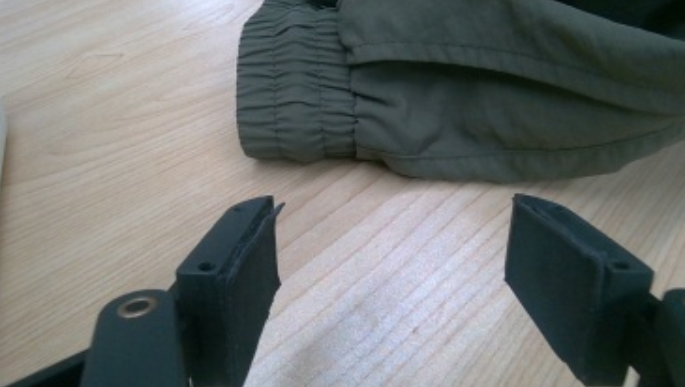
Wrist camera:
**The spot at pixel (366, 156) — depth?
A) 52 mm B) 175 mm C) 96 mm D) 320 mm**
B

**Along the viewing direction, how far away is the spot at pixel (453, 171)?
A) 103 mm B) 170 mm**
B

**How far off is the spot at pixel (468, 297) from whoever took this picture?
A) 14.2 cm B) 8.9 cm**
A

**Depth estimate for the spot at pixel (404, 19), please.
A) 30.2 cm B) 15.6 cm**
B

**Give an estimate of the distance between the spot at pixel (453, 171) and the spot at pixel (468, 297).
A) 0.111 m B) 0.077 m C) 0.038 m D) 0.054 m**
D

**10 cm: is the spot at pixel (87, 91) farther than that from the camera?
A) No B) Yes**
B

